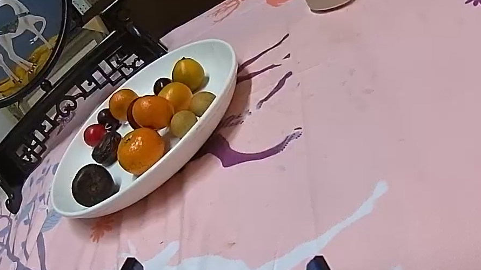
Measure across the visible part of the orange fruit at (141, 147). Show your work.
True size ≈ 4.5 cm
Endpoints: (121, 166), (157, 133)
Size in pixels = √((157 − 121)² + (166 − 133)²) = 49 px
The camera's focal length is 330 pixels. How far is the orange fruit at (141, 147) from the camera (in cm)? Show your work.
Depth = focal length × true size ÷ size in pixels = 330 × 4.5 ÷ 49 = 30.3 cm
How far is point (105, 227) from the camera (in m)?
0.300
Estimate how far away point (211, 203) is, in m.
0.243
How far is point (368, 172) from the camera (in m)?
0.182
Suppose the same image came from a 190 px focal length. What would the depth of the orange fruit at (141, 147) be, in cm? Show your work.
Depth = focal length × true size ÷ size in pixels = 190 × 4.5 ÷ 49 = 17.4 cm
